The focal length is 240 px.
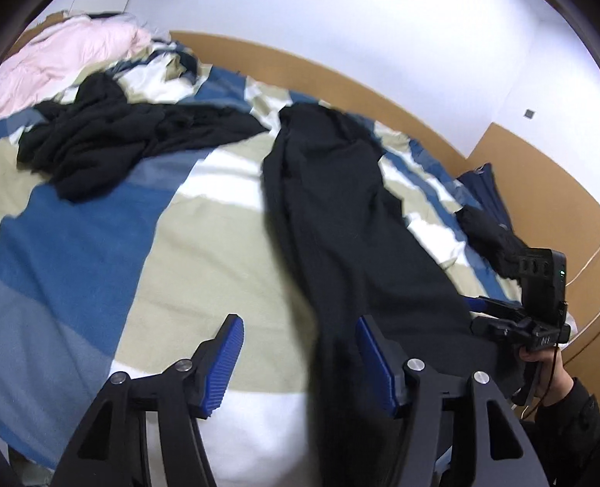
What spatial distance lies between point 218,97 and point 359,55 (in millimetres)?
761

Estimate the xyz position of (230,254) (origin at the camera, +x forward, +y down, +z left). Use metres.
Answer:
(0.171, 0.008, 0.051)

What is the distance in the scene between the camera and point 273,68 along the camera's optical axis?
34.06 inches

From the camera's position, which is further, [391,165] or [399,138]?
[399,138]

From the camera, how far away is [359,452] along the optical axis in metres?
0.08

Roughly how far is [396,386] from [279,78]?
46.04 inches

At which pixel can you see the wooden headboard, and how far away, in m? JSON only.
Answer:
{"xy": [335, 81], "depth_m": 0.919}

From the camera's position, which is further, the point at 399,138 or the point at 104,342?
the point at 399,138

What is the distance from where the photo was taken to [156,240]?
151 millimetres

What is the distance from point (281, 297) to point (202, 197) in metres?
0.12

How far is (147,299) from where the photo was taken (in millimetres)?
116

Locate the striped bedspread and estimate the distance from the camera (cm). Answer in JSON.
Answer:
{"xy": [204, 239], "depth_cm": 17.2}

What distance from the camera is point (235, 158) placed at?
11.34 inches

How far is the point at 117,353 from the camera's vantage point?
3.35 inches

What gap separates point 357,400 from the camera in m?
0.10

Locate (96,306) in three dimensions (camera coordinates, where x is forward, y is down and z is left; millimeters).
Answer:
(95, 34, 117)

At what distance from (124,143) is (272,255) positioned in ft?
0.61

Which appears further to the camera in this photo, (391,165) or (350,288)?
(391,165)

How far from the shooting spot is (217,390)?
0.07 metres
